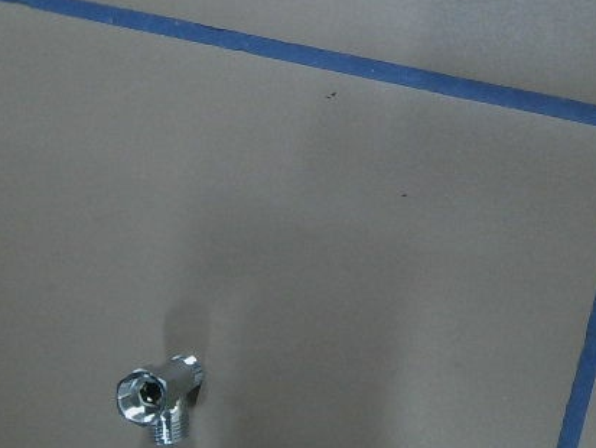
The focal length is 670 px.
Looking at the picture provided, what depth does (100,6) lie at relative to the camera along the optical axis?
37.8 cm

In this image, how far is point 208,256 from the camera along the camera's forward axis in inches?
14.27

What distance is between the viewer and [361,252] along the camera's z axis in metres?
0.347

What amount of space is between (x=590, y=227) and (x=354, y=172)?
123 millimetres

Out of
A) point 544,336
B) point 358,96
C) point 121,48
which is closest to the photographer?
point 544,336

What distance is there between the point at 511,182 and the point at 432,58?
76mm

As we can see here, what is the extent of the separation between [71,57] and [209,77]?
0.263 feet

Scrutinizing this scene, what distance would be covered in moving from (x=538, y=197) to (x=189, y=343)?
19.9 cm

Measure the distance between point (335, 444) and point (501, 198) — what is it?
0.154 m

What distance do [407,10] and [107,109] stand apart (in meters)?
0.170

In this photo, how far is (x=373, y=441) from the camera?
0.343m

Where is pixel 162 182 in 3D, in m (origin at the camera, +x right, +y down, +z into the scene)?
(-0.073, -0.022, 0.368)

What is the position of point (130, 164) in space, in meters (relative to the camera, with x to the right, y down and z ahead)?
(-0.091, -0.032, 0.372)

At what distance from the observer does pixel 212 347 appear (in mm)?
361

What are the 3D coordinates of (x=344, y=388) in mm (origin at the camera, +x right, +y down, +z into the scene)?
(24, 86, 347)

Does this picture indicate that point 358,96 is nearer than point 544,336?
No

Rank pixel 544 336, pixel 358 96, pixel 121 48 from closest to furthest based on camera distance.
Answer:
1. pixel 544 336
2. pixel 358 96
3. pixel 121 48

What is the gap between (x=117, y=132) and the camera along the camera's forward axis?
37.4cm

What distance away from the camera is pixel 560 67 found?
0.331 metres

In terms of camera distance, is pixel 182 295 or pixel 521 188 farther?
pixel 182 295

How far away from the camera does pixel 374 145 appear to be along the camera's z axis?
0.347m

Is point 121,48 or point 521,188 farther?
point 121,48

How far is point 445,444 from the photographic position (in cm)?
33.6
